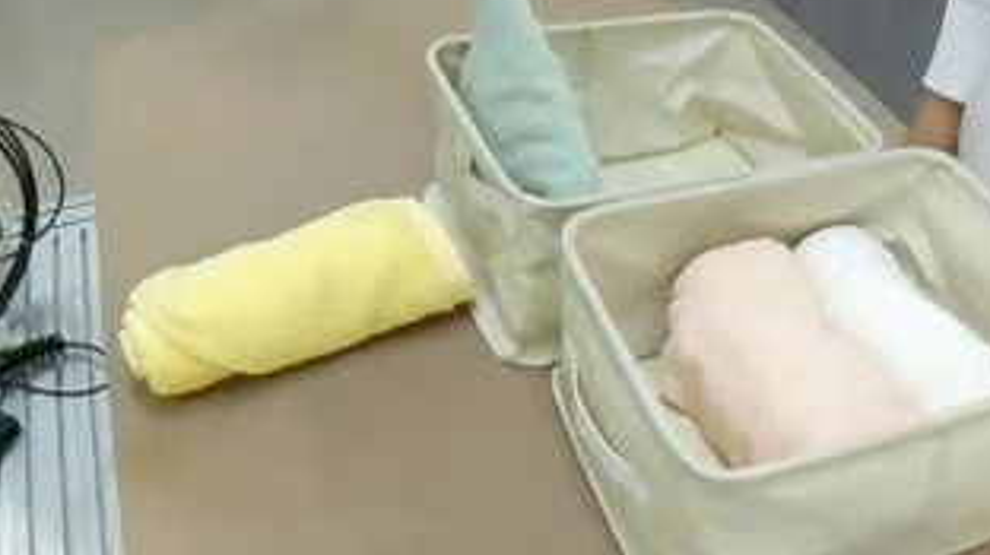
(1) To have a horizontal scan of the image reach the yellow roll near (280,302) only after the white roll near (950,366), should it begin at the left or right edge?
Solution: right
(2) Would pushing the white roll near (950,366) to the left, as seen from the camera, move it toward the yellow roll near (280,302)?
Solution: yes
